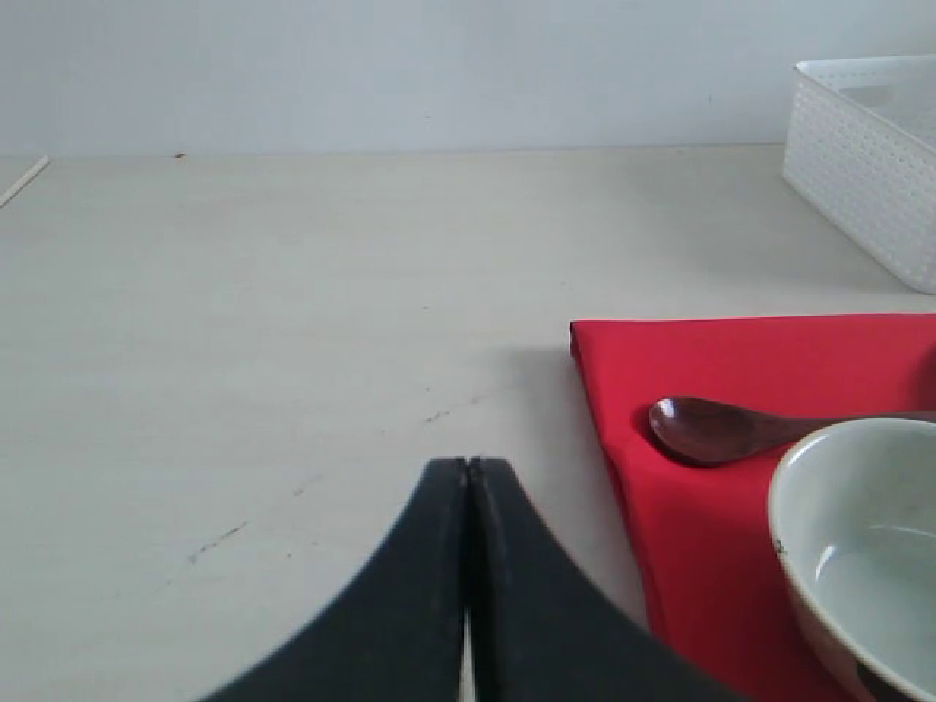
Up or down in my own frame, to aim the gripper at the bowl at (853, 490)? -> It's down in the gripper's frame.
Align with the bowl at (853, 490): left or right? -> Right, I think.
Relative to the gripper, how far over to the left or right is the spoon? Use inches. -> Maybe 4.5 inches to the right.
